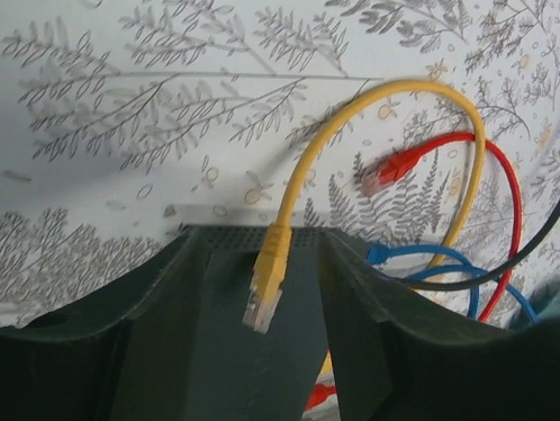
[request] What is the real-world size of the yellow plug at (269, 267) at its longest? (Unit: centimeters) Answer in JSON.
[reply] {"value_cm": 4.4}
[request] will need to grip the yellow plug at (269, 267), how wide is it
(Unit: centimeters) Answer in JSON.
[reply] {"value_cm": 1.2}
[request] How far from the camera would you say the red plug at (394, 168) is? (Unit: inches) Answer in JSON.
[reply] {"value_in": 9.6}
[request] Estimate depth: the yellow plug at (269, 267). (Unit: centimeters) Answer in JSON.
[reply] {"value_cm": 17.3}
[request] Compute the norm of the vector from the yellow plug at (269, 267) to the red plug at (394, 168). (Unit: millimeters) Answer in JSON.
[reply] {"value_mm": 107}
